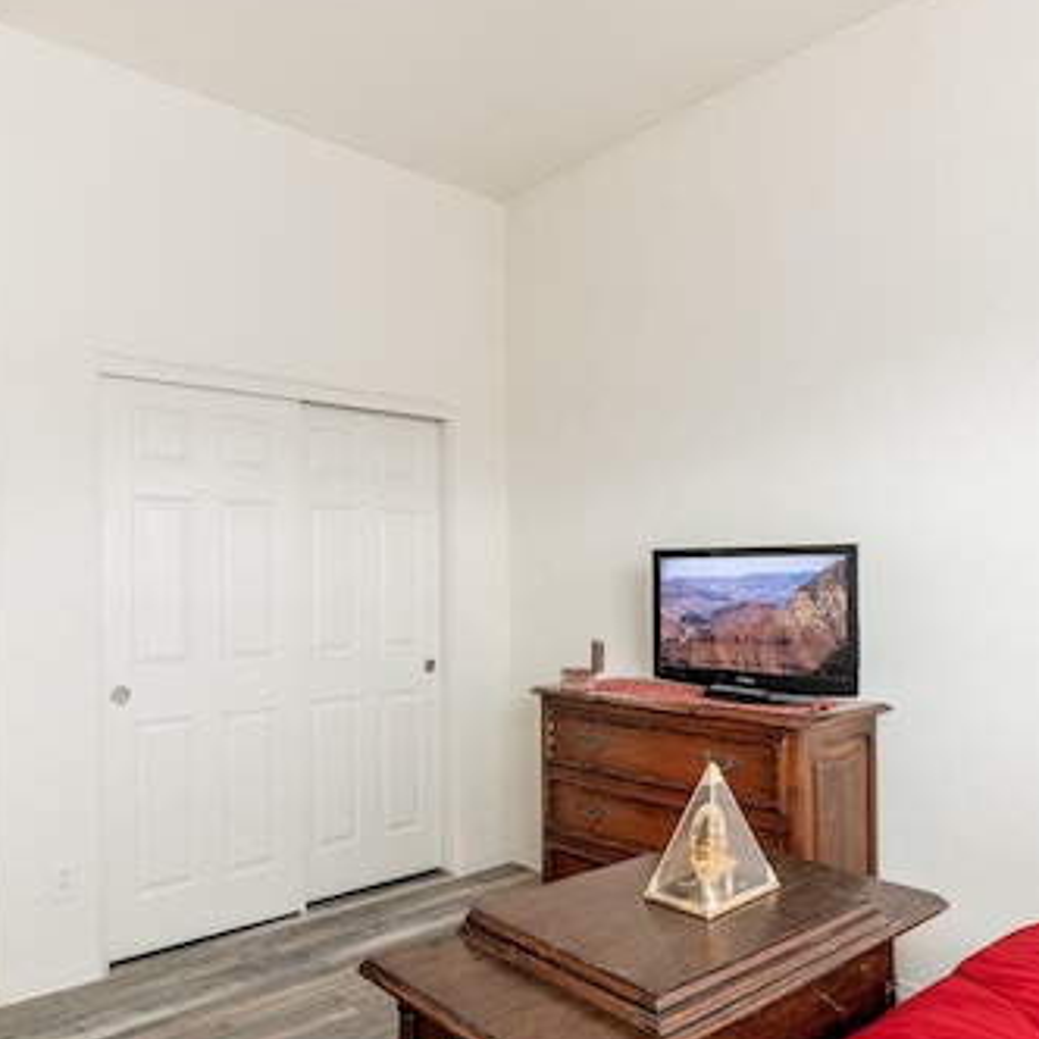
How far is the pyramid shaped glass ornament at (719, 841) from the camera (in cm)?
155.7
